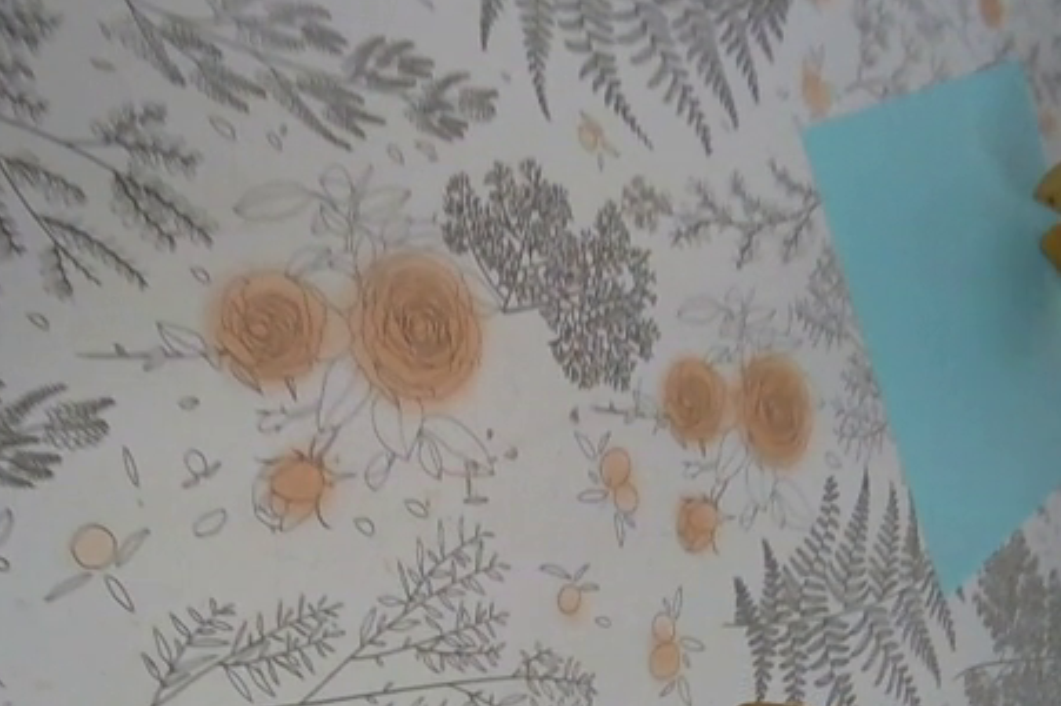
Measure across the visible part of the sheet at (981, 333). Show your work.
Physical size: about 19.5 cm
Endpoints: (909, 94), (1034, 508)
Apparent size = sqrt((1034 - 909)^2 + (508 - 94)^2) = 432 px
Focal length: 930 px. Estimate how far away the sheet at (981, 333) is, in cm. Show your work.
Distance from the camera = focal length * physical size / apparent size = 930 * 19.5 / 432 = 42.0 cm
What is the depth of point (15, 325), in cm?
19.1
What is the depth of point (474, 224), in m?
0.259
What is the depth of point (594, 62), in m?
0.291
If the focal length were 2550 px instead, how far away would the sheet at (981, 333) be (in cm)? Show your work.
Distance from the camera = focal length * physical size / apparent size = 2550 * 19.5 / 432 = 115.1 cm
